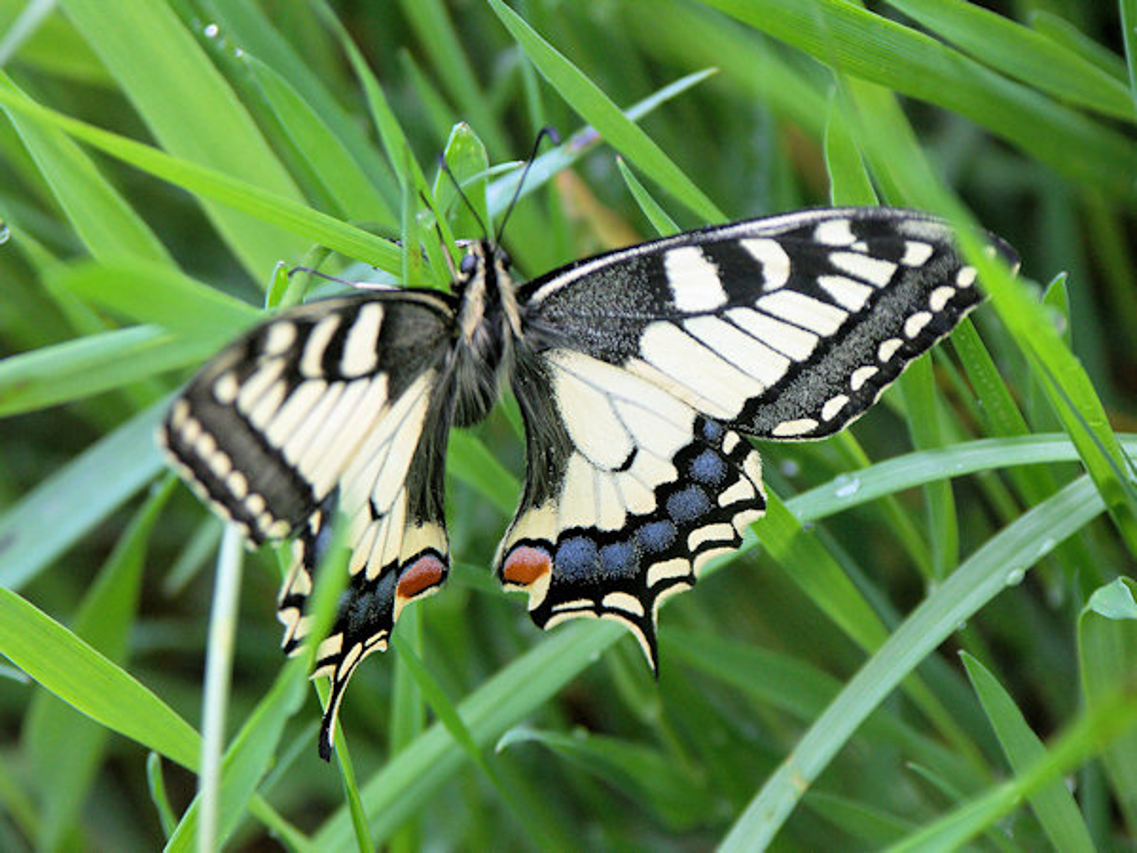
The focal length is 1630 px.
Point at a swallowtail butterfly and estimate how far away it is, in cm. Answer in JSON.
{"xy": [586, 406], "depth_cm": 14.2}
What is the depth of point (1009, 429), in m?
0.137
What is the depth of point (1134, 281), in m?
0.195
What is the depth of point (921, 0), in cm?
14.1
